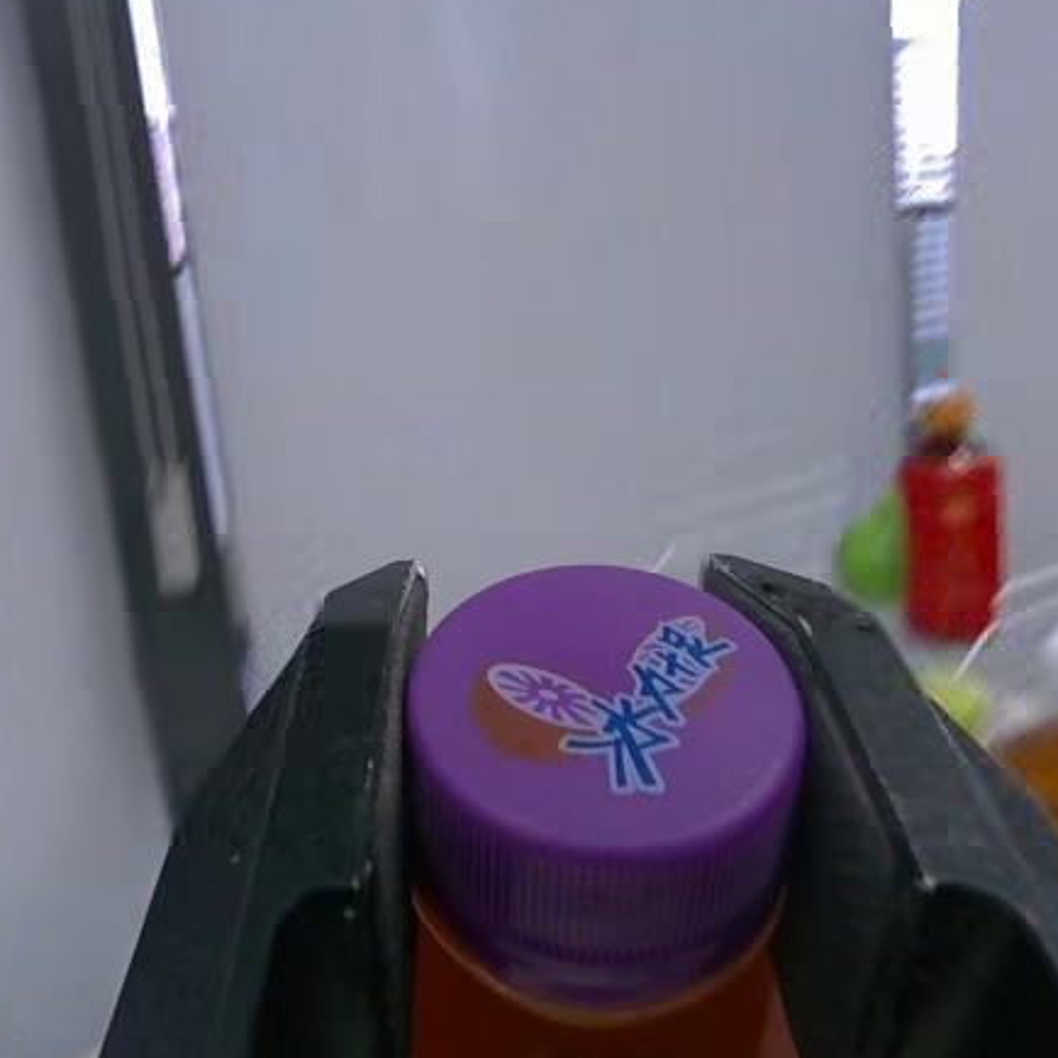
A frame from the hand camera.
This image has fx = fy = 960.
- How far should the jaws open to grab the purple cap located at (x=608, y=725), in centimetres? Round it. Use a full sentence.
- The purple cap located at (x=608, y=725) is roughly 3 cm across.
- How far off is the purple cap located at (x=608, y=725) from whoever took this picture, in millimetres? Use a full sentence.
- From the viewpoint of this photo, the purple cap located at (x=608, y=725) is 69 mm away.
